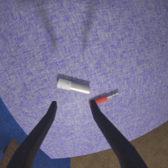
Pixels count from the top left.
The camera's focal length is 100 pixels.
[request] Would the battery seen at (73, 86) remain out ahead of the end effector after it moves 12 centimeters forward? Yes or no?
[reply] no
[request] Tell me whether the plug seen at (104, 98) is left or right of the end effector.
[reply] right
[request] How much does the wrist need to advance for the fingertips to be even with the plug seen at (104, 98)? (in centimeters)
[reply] 7.6 centimeters
